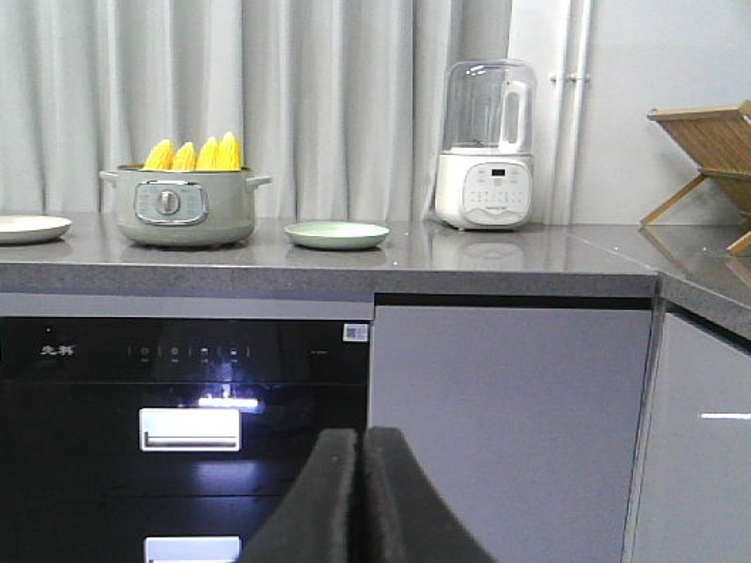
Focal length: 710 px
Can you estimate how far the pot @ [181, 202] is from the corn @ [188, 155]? 21.7 centimetres
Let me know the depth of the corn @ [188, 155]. 136.3 centimetres
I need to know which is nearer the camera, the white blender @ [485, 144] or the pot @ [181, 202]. the pot
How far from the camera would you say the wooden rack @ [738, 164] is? 148.1 centimetres
